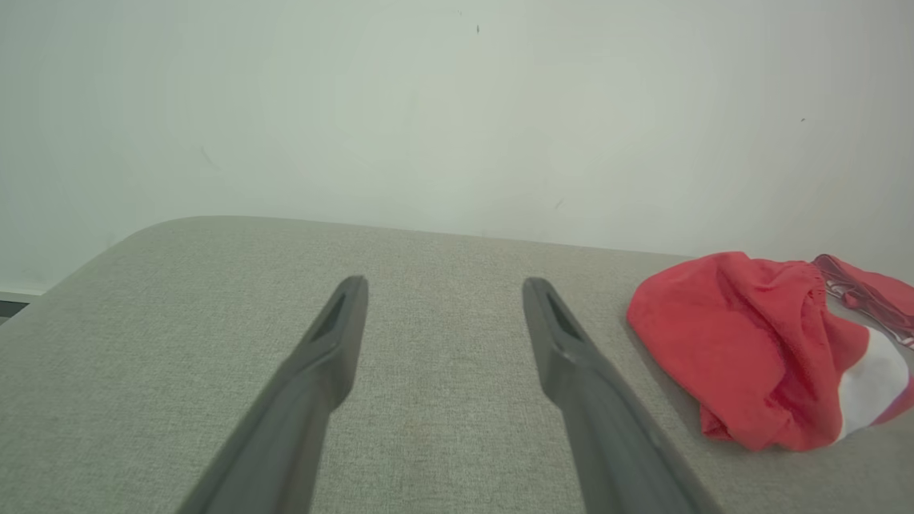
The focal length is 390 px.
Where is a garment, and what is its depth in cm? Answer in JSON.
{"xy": [795, 375], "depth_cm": 23.8}
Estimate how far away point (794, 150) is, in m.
0.637
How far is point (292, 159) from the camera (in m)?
0.609
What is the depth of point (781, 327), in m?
0.243
